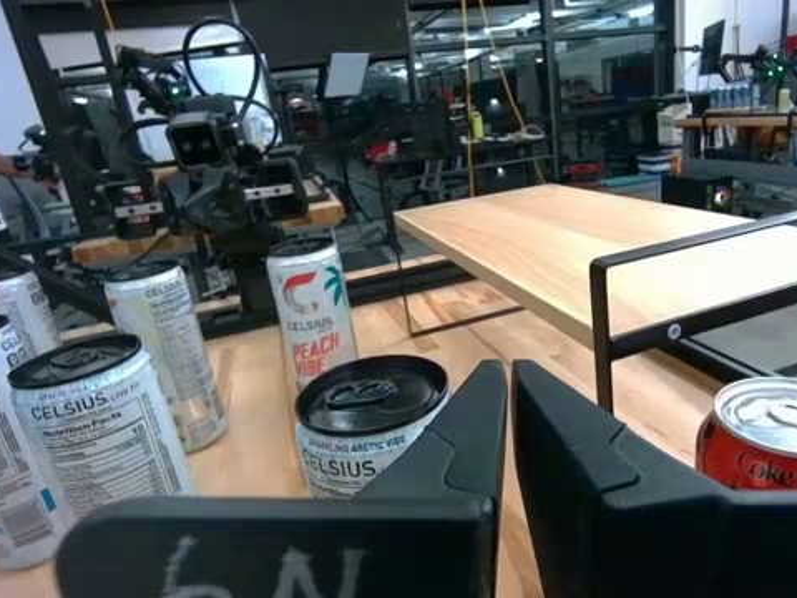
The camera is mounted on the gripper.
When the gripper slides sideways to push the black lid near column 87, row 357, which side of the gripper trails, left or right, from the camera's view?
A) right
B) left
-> A) right
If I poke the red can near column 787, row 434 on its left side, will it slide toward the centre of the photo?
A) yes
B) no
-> B) no
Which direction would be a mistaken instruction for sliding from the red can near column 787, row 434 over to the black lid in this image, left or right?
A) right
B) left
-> A) right
